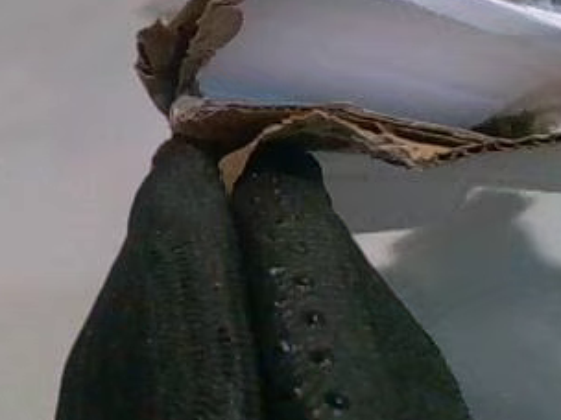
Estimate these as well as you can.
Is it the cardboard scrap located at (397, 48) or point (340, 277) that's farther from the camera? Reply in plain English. That's the cardboard scrap located at (397, 48).
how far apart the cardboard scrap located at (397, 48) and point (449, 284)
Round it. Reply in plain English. 0.07 m or so.
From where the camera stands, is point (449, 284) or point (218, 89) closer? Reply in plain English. Point (218, 89), it seems.
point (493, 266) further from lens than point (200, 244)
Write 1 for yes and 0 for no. 1
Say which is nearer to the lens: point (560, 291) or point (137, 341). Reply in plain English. Point (137, 341), it seems.
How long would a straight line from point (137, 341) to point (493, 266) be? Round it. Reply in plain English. Roughly 0.12 m in a straight line.
